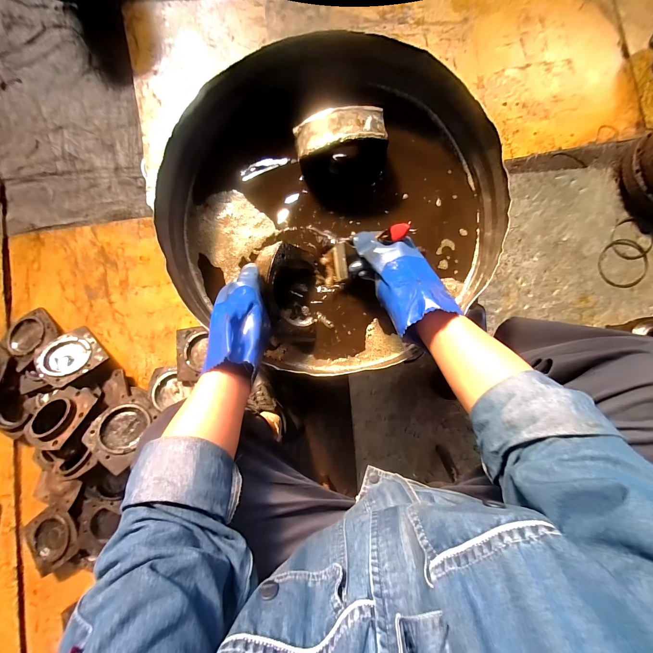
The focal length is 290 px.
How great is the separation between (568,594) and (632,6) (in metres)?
1.637

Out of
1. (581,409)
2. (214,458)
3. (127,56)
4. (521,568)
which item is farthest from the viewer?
(127,56)

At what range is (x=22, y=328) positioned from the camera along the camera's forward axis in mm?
932

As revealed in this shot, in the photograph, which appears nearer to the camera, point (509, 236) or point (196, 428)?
point (196, 428)

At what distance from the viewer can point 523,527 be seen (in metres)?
0.191

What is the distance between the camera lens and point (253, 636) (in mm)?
201

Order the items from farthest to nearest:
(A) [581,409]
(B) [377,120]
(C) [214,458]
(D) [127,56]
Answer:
(D) [127,56] → (B) [377,120] → (C) [214,458] → (A) [581,409]

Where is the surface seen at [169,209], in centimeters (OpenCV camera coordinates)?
(-28.1, -20.9, 52.0)

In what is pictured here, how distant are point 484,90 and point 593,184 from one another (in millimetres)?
436

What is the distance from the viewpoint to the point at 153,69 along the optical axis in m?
0.956

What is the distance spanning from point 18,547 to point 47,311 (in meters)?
0.745

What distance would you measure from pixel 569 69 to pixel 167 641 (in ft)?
4.972

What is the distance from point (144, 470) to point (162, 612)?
0.404 ft

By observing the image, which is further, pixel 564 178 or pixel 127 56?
pixel 127 56

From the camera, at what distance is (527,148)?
882 millimetres

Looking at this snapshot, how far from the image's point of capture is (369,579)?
0.737ft

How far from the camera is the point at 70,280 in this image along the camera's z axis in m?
0.937

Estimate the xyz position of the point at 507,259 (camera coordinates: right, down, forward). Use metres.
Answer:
(0.518, -0.192, 0.832)

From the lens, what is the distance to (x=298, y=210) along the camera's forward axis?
1.852 feet

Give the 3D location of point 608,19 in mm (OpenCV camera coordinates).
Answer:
(905, -984, 930)

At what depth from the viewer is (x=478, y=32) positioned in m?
0.932

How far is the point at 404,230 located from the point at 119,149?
3.416 feet

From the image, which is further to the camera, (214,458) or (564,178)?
(564,178)
